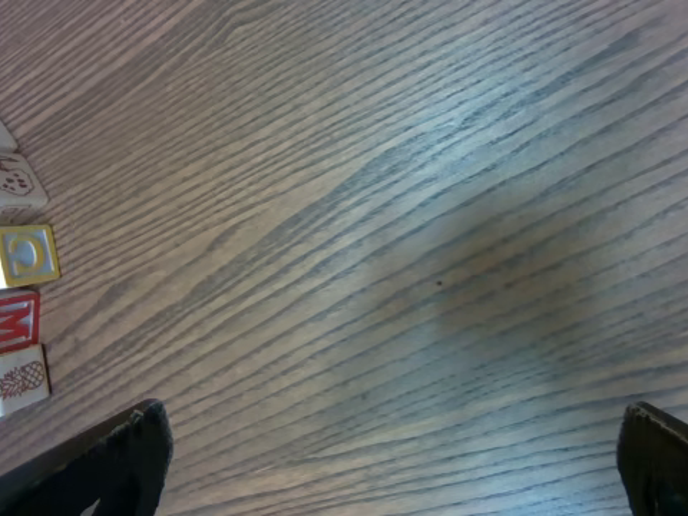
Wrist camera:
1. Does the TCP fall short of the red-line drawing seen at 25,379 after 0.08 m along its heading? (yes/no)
Yes.
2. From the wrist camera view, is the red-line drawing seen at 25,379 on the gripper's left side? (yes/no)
Yes.
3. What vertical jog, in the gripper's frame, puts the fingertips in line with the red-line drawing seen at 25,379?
Down by 0.091 m.
